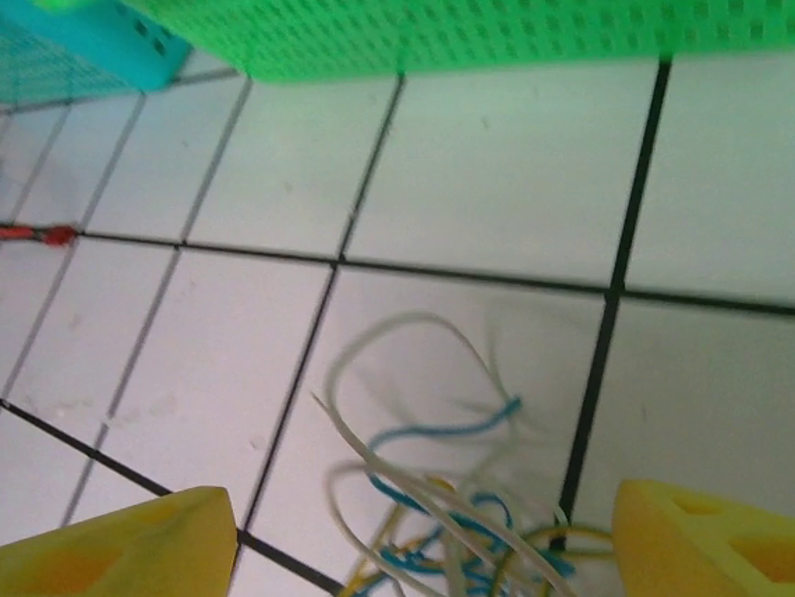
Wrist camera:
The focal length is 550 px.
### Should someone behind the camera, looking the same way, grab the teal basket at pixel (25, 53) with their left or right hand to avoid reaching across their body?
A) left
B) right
A

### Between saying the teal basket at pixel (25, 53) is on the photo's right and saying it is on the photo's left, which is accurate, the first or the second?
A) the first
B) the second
B

